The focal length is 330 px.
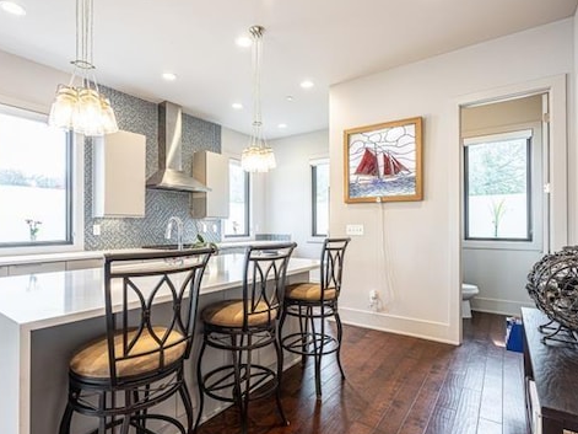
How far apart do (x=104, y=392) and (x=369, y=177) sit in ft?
10.5

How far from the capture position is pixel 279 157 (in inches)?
254

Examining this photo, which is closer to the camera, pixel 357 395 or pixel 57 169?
pixel 357 395

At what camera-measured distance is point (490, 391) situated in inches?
94.9

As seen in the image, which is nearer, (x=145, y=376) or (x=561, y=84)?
(x=145, y=376)

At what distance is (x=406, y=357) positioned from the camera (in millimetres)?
2982

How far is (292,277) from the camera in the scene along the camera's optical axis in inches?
108

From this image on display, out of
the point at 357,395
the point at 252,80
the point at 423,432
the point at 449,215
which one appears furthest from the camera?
the point at 252,80

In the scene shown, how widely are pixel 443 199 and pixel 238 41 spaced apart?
2.47m

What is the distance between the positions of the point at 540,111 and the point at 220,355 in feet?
14.9

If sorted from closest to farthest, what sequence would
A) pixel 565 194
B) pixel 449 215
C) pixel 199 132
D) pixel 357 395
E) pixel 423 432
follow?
pixel 423 432 → pixel 357 395 → pixel 565 194 → pixel 449 215 → pixel 199 132

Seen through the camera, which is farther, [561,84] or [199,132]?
[199,132]

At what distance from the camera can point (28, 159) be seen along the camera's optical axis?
338 cm

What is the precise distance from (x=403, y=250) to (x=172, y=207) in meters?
3.20

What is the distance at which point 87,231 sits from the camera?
3766 millimetres

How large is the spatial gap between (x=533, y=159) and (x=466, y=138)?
78 centimetres

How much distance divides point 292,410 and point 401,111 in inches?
118

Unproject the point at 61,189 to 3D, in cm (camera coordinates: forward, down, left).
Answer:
(364, -31, 257)

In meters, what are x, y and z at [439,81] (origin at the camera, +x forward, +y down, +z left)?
(3.41, -1.34, -1.49)

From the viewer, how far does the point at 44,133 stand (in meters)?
3.50

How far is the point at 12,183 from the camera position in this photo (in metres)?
3.25

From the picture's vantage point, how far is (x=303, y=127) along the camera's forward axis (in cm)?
588

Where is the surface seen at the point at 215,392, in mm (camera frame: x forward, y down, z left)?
(2080, 1106, 470)
